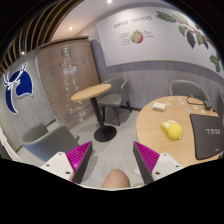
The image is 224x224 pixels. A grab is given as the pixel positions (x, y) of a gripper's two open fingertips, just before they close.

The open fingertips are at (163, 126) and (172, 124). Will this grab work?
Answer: No

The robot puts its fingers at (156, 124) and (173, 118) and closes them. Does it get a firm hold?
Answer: No

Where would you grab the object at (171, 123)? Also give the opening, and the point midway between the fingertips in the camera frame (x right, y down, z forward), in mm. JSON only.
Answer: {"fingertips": [[165, 138], [183, 131]], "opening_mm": 84, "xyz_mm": [211, 78, 227]}

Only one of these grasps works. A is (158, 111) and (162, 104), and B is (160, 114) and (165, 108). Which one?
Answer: A

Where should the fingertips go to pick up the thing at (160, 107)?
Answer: [[151, 107], [166, 110]]

